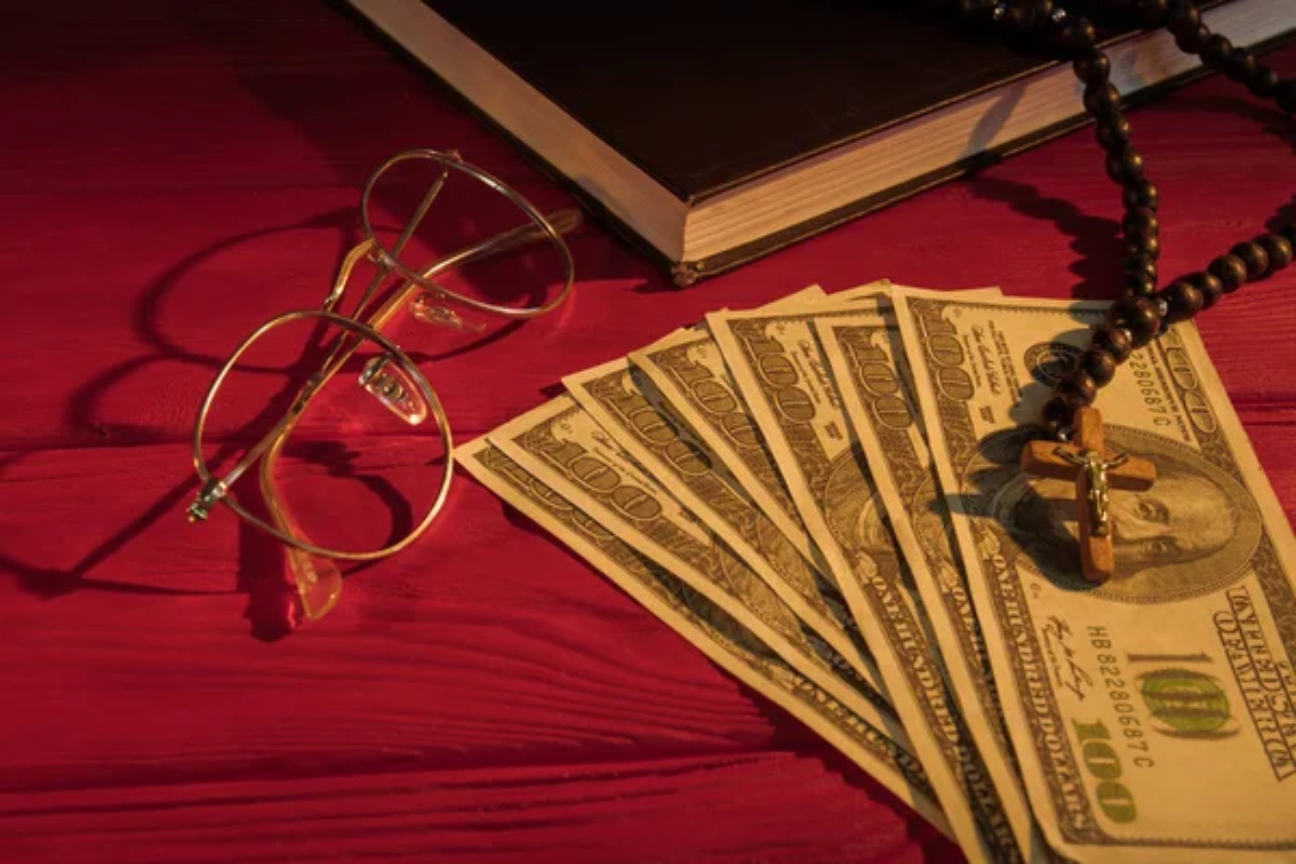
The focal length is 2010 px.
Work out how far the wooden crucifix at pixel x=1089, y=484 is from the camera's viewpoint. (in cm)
43.3 centimetres or so.
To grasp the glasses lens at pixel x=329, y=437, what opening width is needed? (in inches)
Just about 2.2 inches.
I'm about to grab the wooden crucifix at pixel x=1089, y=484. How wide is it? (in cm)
I'd estimate 2.9 centimetres.
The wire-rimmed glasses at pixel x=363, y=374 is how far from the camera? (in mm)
The wire-rimmed glasses at pixel x=363, y=374 sits about 446 millimetres away.
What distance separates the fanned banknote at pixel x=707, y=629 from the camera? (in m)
Roughly 0.421 metres from the viewpoint.
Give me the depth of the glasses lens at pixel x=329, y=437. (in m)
0.458 metres or so.
